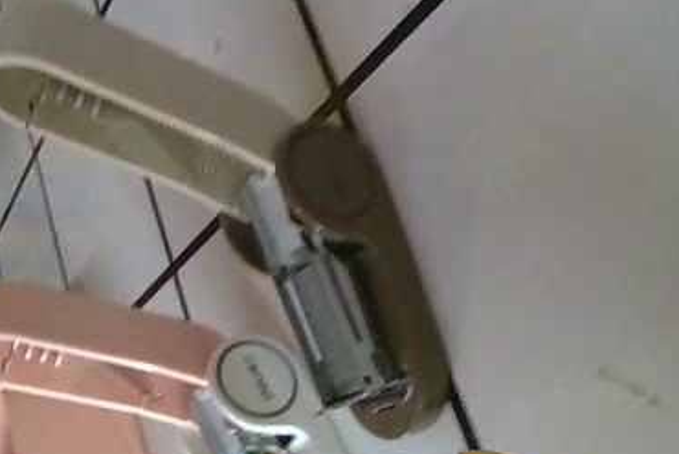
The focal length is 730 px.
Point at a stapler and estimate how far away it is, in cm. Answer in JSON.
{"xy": [300, 197], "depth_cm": 14.1}
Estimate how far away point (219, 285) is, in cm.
21.4
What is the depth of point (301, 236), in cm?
14.6
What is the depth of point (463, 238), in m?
0.14
